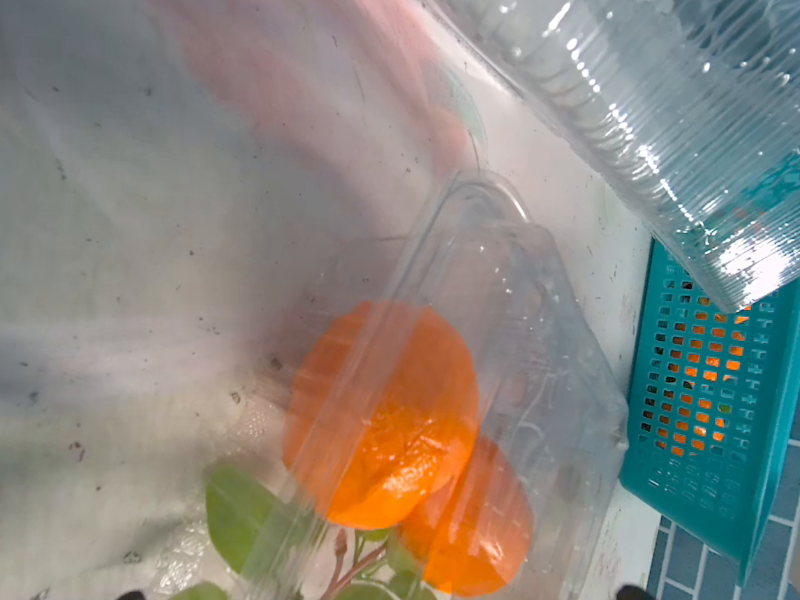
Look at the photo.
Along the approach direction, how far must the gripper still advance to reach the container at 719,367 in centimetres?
25.0 cm
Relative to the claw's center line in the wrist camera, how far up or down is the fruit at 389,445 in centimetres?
0.3 cm up
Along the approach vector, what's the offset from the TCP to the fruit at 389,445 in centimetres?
3.8 cm
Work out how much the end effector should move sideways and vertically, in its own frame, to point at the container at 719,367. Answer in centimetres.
26.4 cm right; 10.4 cm down
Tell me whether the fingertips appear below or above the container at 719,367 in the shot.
below
